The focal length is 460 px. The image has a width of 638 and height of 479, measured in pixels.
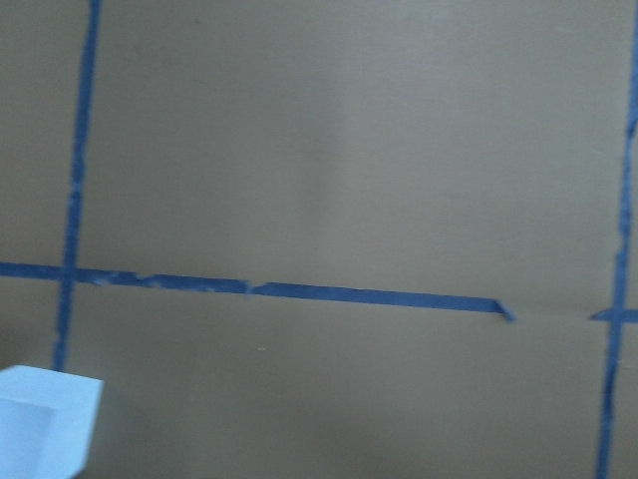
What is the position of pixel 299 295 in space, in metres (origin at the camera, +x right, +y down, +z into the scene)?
(-0.015, 0.041, 0.325)

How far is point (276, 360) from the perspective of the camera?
1.063ft

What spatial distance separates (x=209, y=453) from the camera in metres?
0.321

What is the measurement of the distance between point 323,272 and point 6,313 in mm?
221

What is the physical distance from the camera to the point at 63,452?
282 millimetres

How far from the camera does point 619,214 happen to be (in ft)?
1.097

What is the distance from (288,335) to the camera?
325 millimetres

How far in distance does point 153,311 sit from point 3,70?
0.654 ft

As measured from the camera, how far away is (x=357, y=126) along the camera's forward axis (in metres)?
0.329

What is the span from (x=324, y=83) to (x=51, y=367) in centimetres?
27.6

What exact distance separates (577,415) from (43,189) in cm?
41.1

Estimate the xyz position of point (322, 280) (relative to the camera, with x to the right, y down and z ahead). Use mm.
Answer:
(2, 30, 326)

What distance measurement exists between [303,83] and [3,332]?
0.272 m

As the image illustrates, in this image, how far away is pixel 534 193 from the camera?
13.10 inches

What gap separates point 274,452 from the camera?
1.058ft

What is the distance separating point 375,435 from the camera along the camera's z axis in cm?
32.5

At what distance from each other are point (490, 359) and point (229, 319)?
18.8 cm

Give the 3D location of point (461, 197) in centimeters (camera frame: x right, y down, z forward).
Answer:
(10.1, -2.9, 33.1)
